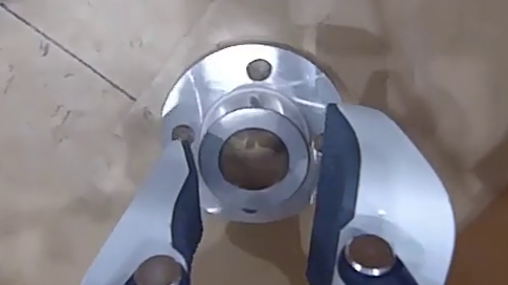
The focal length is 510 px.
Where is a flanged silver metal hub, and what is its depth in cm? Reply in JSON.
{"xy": [249, 107], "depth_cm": 14.8}
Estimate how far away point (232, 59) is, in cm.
15.3
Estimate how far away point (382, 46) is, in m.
0.162
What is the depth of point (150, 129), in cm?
16.9
